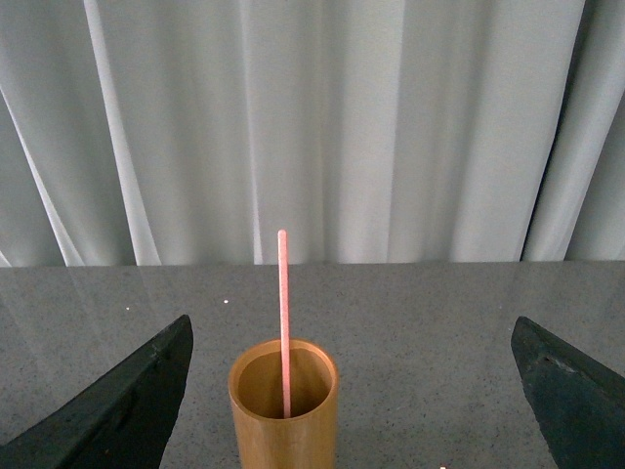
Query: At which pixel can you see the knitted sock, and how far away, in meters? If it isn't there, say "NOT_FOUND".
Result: NOT_FOUND
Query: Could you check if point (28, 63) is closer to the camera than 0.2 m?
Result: No.
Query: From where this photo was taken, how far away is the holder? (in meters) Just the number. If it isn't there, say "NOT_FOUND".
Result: 0.336
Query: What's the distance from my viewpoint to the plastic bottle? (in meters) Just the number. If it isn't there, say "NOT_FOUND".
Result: NOT_FOUND
